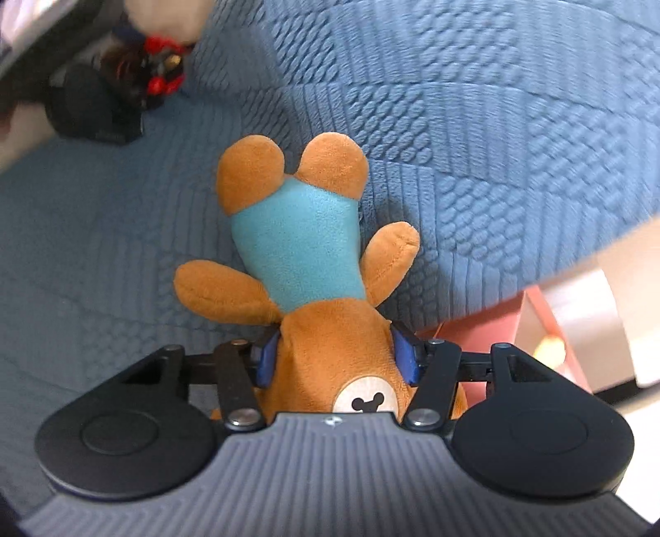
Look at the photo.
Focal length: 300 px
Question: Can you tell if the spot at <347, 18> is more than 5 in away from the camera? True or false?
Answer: True.

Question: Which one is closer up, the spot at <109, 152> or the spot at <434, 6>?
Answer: spot at <434, 6>

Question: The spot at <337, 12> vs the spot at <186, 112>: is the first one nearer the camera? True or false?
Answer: True.

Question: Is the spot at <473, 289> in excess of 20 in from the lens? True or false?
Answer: False.

